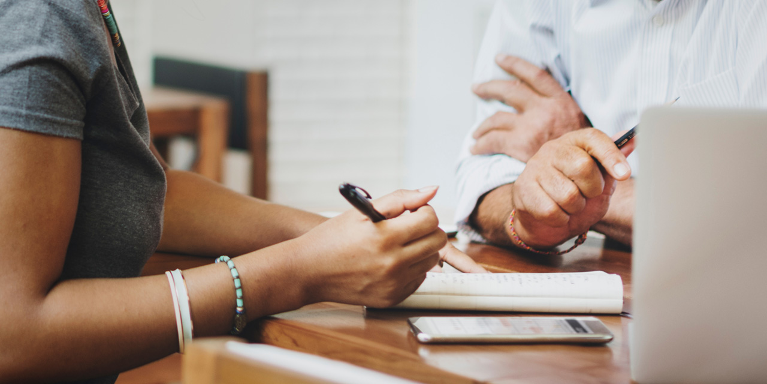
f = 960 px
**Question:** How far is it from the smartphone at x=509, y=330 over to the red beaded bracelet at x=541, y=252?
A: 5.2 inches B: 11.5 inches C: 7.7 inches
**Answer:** B

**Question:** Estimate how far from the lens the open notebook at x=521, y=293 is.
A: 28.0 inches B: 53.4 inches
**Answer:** A

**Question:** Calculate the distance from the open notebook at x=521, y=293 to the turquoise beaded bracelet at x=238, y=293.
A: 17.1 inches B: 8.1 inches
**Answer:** B

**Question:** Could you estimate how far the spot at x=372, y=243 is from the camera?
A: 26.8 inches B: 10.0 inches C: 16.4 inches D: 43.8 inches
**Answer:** A

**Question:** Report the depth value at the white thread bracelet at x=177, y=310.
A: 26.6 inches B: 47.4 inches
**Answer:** A

